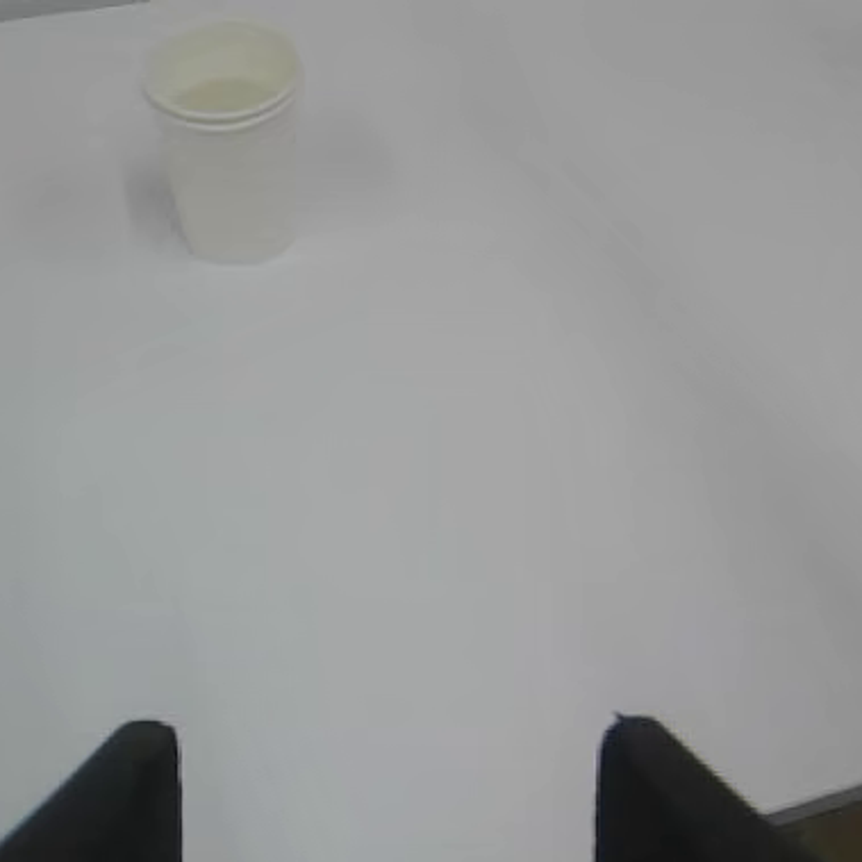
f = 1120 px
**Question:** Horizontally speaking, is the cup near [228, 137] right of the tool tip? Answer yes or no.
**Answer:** No.

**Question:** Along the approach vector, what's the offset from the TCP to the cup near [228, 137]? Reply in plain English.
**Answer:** Along the gripper's pointing direction, the cup near [228, 137] lies ahead of the fingertips by 39.3 centimeters.

